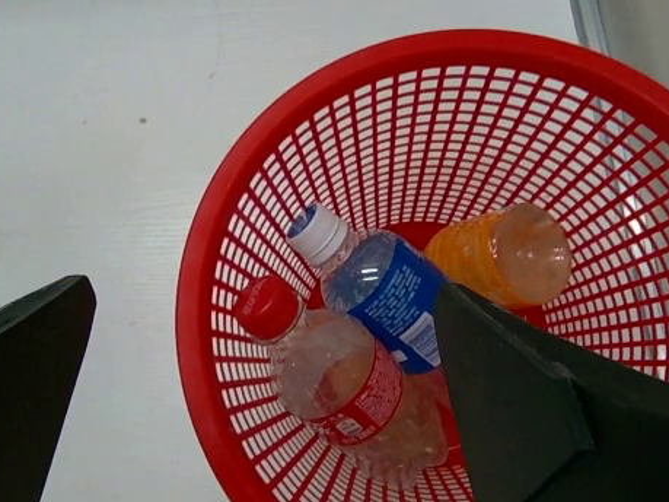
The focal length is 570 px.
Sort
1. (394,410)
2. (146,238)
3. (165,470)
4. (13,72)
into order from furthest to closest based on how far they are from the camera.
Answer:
1. (13,72)
2. (146,238)
3. (165,470)
4. (394,410)

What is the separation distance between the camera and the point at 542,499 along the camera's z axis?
0.09 meters

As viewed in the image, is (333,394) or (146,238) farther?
(146,238)

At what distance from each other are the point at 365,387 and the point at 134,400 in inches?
9.48

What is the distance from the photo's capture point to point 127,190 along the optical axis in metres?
0.49

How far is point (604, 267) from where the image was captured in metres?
0.35

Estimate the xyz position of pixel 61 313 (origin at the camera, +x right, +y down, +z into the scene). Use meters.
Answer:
(-0.061, 0.014, 0.124)

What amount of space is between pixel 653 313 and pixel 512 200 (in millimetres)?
108

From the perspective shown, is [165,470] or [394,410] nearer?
[394,410]

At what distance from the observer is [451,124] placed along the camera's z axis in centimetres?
32.6

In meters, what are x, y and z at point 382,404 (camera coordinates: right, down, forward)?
(0.024, 0.079, 0.300)

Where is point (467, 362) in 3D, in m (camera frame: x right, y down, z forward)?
(0.028, 0.024, 0.125)

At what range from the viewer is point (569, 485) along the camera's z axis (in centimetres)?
8.2

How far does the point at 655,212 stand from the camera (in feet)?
0.99

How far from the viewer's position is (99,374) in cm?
45.5

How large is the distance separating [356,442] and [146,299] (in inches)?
9.48

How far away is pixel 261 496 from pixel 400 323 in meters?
0.13

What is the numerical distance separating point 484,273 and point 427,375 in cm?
6.9

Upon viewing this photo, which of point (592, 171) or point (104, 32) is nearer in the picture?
point (592, 171)

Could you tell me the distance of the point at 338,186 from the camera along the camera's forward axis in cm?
35.7

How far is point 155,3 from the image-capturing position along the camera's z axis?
0.53 metres

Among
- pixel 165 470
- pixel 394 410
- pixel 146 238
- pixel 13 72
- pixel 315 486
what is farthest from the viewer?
pixel 13 72
